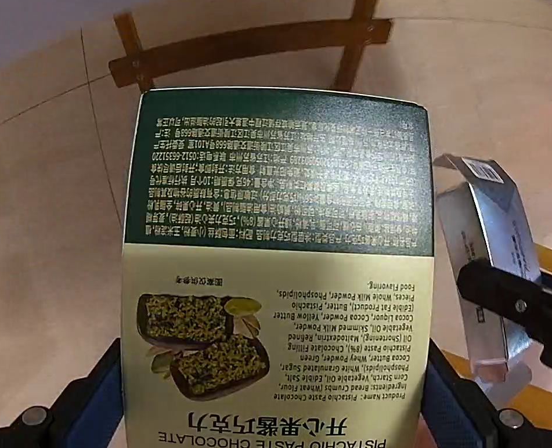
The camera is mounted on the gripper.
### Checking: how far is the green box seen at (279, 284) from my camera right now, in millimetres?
91 mm

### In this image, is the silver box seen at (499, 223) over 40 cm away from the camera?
no

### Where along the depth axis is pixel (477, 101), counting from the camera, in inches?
26.2 in

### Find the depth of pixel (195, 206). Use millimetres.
93 mm

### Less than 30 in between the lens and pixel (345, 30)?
yes

